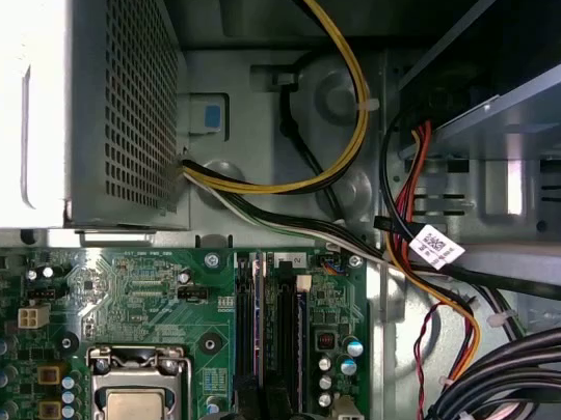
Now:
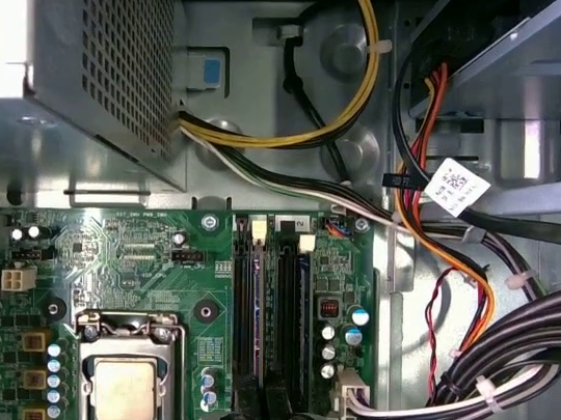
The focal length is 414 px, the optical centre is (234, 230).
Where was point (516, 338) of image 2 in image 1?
[495, 377]
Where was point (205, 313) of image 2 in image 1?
[209, 346]
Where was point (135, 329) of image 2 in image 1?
[144, 361]
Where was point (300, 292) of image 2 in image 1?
[298, 327]
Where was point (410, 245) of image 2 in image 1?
[402, 277]
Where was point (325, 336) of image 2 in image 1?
[322, 367]
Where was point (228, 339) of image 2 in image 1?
[231, 369]
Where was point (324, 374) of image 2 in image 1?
[322, 403]
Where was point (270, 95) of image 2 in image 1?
[268, 138]
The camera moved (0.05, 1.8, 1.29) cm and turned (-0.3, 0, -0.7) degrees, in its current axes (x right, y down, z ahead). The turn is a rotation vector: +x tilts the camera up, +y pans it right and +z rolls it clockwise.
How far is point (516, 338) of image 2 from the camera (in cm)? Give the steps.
In image 1: (495, 377)
Lens distortion: small
Without the rotation = (495, 377) rotated by (0.3, 0, 0.7) degrees = (493, 378)
Disparity in y = 378 - 338 = 40 px
Pixels from centre = 378 - 230 = 148 px
Depth = (focal length * move down - pixels from centre * move ahead) / disparity = (414 * 1.8 - 148 * 1.29) / 40 = (745.2 - 190.92) / 40 = 554.28 / 40 = 13.9 cm
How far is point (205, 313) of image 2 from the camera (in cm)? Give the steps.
In image 1: (209, 346)
Lens distortion: small
Without the rotation = (209, 346) rotated by (0.3, 0, 0.7) degrees = (208, 343)
Disparity in y = 343 - 313 = 30 px
Pixels from centre = 343 - 230 = 113 px
Depth = (focal length * move down - pixels from centre * move ahead) / disparity = (414 * 1.8 - 113 * 1.29) / 30 = (745.2 - 145.77) / 30 = 599.43 / 30 = 20.0 cm
